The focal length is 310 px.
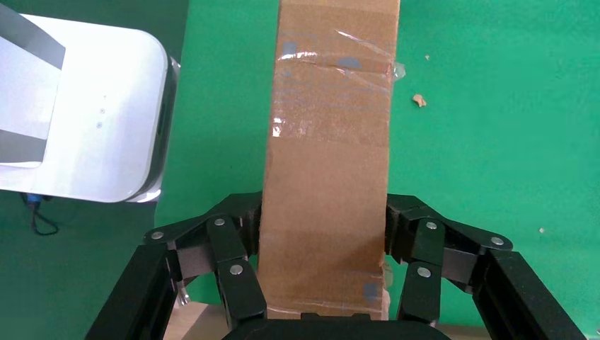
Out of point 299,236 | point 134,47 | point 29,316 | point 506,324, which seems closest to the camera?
point 506,324

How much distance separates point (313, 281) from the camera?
0.122 meters

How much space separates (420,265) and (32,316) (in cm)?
149.4

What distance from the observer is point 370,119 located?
0.126 meters

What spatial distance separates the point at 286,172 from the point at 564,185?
394 mm

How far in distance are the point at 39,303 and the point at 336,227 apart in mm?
1432

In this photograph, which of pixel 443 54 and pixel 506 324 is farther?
pixel 443 54

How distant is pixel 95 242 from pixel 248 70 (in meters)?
1.075

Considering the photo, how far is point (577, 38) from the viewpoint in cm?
37.6

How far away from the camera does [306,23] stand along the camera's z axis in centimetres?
12.8

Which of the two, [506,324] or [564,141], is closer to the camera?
[506,324]

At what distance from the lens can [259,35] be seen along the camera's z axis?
37.1 centimetres

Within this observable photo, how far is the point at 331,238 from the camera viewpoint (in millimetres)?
123

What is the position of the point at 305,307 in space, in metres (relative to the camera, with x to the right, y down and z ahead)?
(0.001, 0.053, 0.121)

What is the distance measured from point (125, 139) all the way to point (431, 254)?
48.5 centimetres

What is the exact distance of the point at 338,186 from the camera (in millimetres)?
124

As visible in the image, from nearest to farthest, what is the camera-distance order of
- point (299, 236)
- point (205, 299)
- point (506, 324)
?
point (506, 324) < point (299, 236) < point (205, 299)

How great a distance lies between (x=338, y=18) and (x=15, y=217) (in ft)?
4.839

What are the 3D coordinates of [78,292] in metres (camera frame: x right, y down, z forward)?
(-0.801, 0.424, 1.092)

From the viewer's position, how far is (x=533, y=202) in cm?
35.9

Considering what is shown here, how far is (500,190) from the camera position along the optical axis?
360mm

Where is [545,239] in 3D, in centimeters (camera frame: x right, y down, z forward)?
(28.2, 7.7, 35.4)

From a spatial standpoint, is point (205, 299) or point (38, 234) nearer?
point (205, 299)
